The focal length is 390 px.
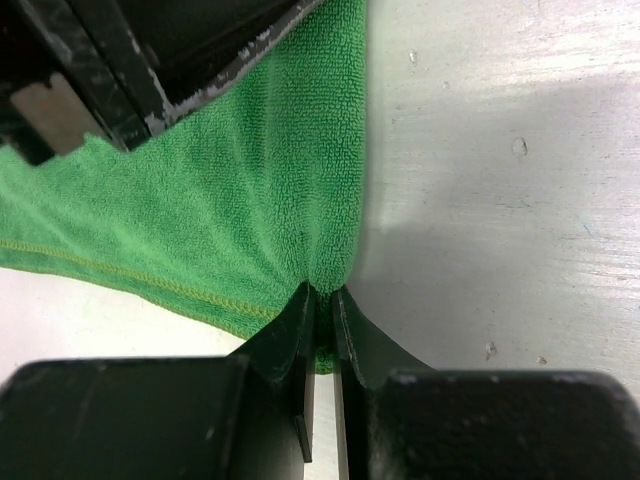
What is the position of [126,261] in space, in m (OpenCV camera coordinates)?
(-0.101, 0.008, 0.195)

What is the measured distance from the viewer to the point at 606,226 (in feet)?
0.346

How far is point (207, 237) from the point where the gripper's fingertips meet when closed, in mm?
55

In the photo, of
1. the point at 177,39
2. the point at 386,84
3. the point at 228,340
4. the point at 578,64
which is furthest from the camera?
the point at 228,340

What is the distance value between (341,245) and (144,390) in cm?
10.7

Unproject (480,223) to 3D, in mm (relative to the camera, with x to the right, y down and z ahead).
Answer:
(47, -7, 121)

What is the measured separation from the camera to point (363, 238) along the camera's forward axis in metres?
0.142

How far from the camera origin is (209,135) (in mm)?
149

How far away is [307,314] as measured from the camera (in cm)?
11.1

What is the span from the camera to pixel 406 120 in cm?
12.4

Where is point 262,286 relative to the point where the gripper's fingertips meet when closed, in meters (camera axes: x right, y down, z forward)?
(-0.025, -0.002, 0.010)

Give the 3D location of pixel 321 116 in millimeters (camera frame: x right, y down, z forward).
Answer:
(-2, -42, 128)

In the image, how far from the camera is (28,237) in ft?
0.738

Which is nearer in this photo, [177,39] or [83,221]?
[177,39]

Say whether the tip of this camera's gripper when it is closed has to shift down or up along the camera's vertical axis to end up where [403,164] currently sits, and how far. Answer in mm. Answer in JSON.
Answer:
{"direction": "up", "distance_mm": 45}

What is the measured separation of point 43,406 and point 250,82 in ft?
0.421

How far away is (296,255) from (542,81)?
0.092 metres

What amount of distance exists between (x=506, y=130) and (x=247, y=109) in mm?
87

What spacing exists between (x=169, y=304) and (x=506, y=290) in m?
0.149

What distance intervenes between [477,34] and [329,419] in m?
0.156

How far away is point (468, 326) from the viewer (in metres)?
0.131

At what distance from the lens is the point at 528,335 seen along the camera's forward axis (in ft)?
0.402

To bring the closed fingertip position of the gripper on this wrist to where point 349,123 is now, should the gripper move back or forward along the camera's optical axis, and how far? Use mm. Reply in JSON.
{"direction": "back", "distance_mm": 23}

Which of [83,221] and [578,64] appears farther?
[83,221]

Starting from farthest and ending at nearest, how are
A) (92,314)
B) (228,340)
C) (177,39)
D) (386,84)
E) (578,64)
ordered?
(92,314), (228,340), (386,84), (578,64), (177,39)

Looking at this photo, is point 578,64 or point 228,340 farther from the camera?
point 228,340

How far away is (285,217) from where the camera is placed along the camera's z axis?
0.463 ft
